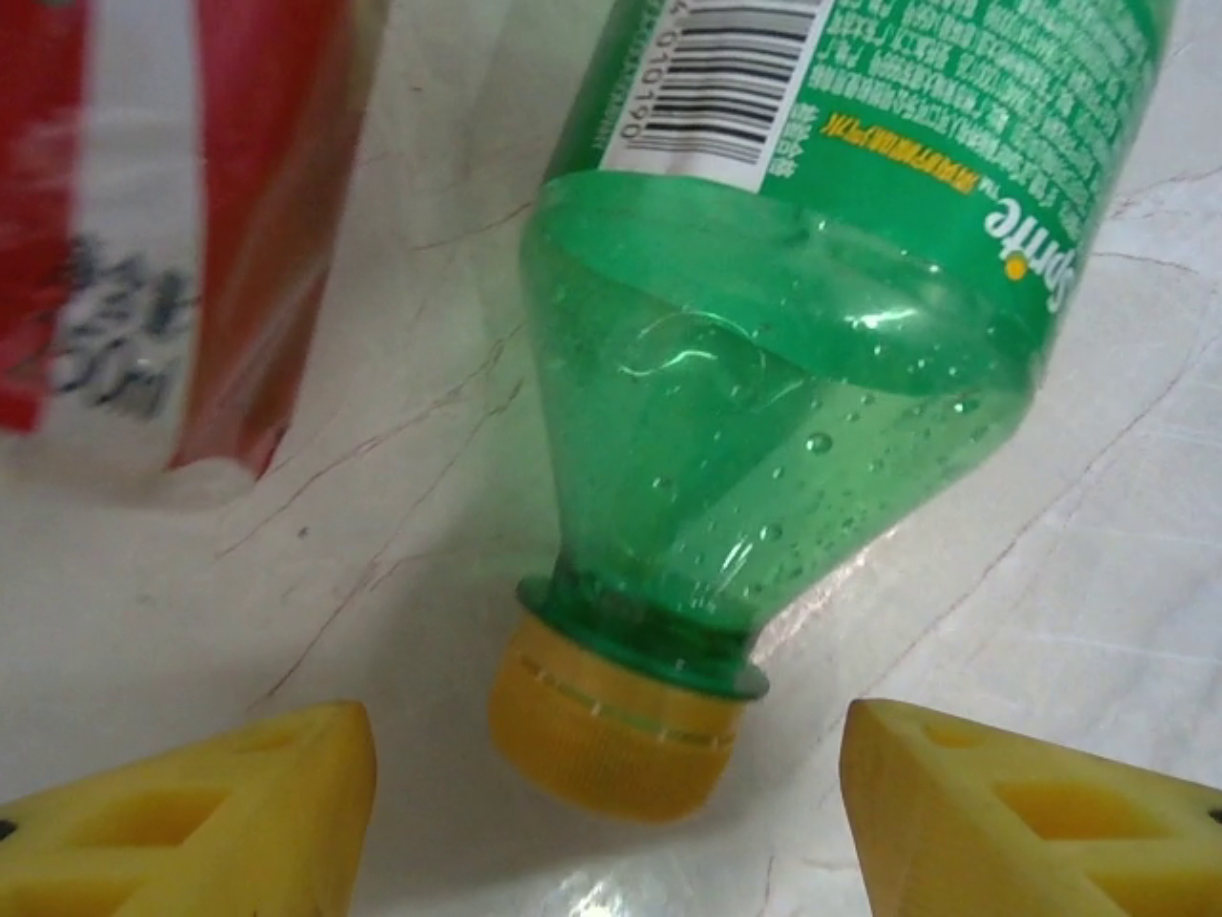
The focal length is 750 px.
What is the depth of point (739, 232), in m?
0.06
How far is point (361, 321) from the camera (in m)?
0.11
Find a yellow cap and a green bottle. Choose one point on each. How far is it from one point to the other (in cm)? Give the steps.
Yellow cap: at (634, 746), depth: about 7.9 cm
Green bottle: at (812, 228), depth: about 6.2 cm
Difference across the image: about 5.1 cm
Depth difference = 7.9 - 6.2 = 1.7 cm
Total distance = sqrt(difference across the image^2 + depth difference^2) = sqrt(5.1^2 + 1.7^2) = 5.4 cm
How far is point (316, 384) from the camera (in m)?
0.10
